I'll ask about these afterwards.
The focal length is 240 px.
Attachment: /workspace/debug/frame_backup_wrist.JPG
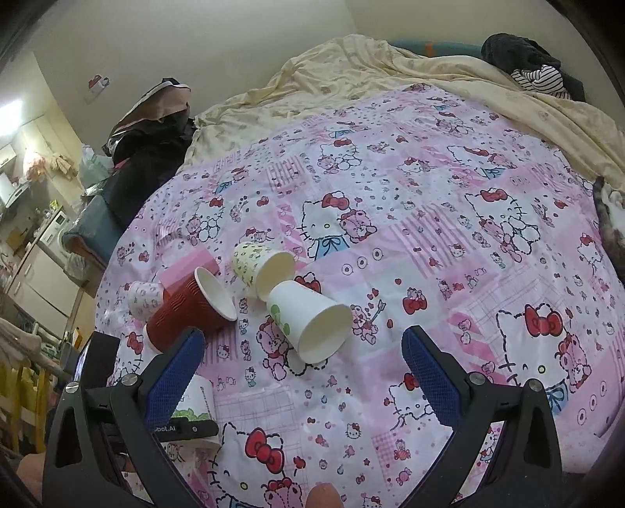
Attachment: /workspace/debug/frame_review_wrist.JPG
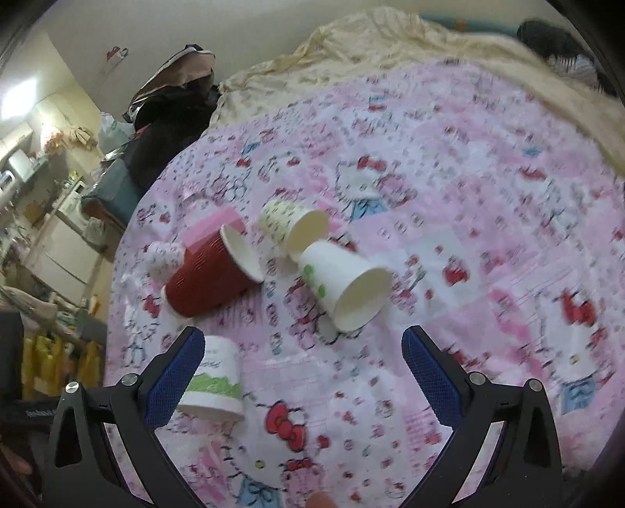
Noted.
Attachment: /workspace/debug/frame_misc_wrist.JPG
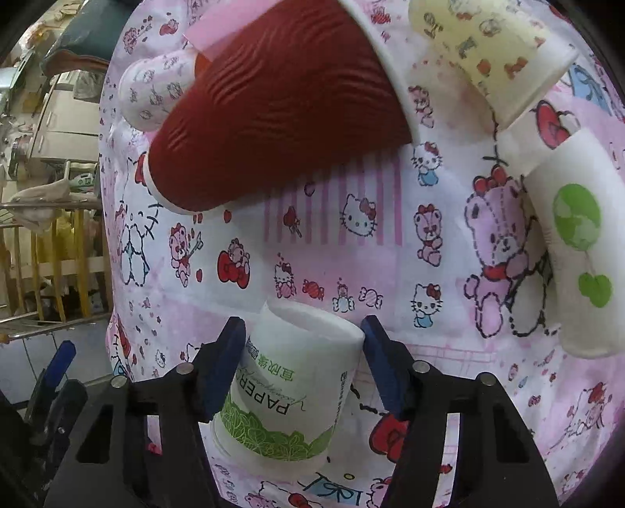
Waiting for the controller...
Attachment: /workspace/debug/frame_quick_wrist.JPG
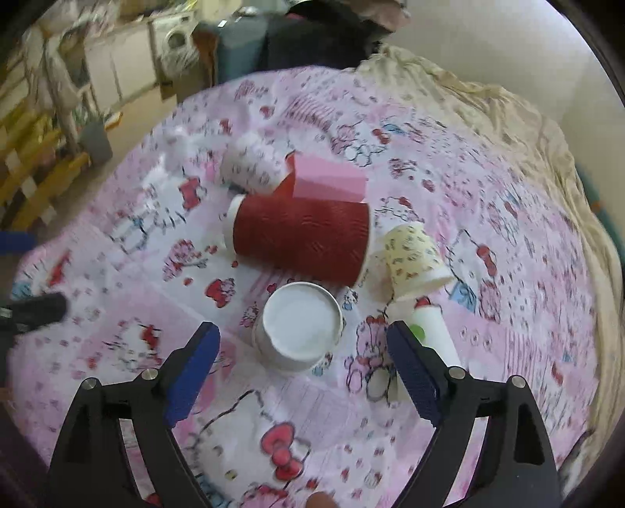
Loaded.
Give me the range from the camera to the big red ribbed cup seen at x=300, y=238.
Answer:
approx. 19.9cm
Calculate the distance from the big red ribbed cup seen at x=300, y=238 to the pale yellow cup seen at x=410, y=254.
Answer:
approx. 11.1cm
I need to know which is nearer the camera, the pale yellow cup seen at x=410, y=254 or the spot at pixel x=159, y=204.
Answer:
the pale yellow cup seen at x=410, y=254
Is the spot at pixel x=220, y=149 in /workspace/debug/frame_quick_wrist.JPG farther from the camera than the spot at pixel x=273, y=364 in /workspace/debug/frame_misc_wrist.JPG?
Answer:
yes
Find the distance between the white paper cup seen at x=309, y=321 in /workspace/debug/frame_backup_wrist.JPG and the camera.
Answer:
approx. 21.0cm
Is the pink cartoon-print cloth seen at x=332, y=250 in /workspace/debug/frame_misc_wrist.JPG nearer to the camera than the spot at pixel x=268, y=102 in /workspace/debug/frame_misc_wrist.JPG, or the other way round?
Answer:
the spot at pixel x=268, y=102 in /workspace/debug/frame_misc_wrist.JPG
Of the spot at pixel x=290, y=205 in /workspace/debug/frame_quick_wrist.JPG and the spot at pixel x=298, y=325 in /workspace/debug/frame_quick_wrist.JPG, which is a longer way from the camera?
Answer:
the spot at pixel x=290, y=205 in /workspace/debug/frame_quick_wrist.JPG
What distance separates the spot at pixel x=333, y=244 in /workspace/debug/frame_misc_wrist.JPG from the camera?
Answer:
approx. 12.7cm
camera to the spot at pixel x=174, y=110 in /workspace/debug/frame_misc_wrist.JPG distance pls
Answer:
approx. 8.4cm
